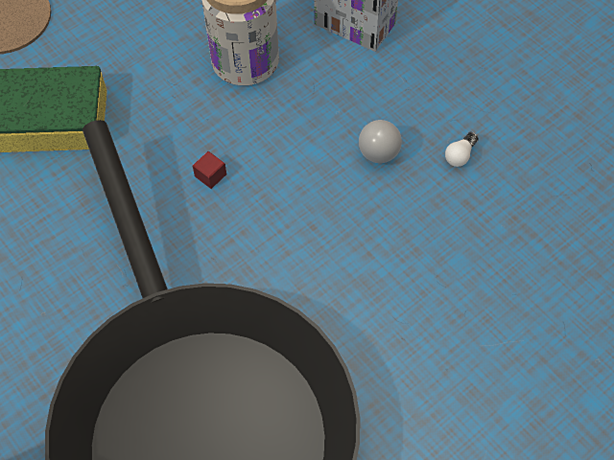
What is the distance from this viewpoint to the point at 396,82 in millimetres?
945

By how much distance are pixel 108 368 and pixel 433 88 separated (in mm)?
412

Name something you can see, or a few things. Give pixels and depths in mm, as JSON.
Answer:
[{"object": "block", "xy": [209, 170], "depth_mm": 872}]

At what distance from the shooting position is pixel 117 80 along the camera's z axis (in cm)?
95.1

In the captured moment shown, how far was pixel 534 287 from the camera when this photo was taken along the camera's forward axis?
0.834 metres

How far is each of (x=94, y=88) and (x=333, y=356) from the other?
13.76 inches

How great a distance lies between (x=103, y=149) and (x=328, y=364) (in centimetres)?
26.9

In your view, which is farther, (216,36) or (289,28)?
(289,28)

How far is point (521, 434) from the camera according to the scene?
0.769m

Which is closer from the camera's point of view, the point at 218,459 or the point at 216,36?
the point at 218,459

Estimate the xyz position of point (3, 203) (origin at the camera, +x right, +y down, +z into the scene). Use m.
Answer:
(-0.279, -0.024, 0.882)

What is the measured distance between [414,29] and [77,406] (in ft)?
1.649

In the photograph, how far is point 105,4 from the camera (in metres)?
1.000

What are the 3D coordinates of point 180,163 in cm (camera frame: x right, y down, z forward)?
(-11.9, -6.3, 90.1)

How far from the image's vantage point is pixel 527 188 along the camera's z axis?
883mm

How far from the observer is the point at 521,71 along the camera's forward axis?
950 mm

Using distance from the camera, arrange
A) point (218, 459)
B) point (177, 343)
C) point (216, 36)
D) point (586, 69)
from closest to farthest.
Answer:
point (218, 459), point (177, 343), point (216, 36), point (586, 69)

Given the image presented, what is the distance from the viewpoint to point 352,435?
72.9cm
